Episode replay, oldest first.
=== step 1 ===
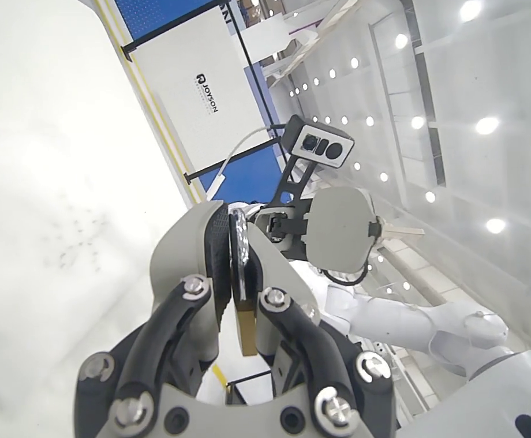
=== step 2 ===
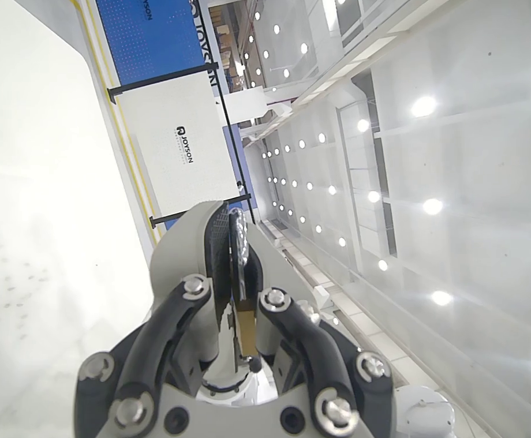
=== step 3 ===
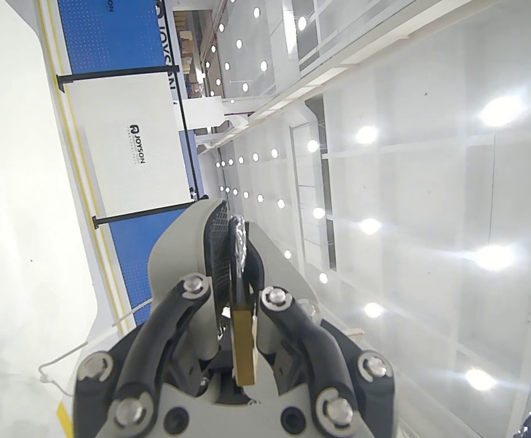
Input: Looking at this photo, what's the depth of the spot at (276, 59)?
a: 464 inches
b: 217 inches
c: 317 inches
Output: b
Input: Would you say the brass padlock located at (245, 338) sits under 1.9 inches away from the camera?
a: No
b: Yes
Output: a
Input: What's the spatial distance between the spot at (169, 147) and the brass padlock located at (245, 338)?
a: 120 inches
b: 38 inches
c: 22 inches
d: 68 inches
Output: a
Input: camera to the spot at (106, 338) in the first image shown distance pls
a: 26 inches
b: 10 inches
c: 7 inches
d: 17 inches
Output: b
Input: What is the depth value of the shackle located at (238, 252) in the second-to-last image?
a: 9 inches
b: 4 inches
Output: b
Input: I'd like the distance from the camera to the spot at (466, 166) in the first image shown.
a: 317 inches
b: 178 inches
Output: b
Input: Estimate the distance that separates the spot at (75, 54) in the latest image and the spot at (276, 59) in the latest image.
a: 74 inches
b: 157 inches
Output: b
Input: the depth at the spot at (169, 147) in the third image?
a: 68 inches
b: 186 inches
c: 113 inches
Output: c
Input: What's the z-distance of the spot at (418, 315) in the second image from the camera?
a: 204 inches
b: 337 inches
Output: a
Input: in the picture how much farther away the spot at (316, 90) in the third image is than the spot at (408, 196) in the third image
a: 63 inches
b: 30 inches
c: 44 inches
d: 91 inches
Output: c
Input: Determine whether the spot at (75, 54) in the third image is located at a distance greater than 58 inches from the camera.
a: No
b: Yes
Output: b
